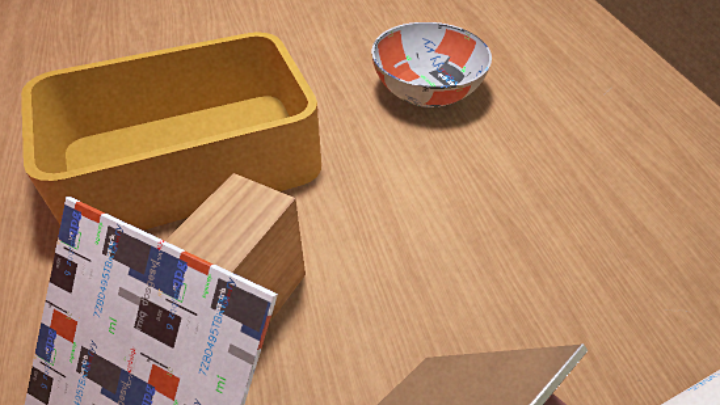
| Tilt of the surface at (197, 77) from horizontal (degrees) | 90 |
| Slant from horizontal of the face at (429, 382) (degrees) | 57 |
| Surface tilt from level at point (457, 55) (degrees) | 53 |
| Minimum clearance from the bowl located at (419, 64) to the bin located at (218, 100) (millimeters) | 85 |
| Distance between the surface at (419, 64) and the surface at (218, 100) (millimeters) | 225 |
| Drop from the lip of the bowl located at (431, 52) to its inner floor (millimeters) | 41 |
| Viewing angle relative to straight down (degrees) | 43 |
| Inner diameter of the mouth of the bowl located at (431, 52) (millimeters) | 119 |
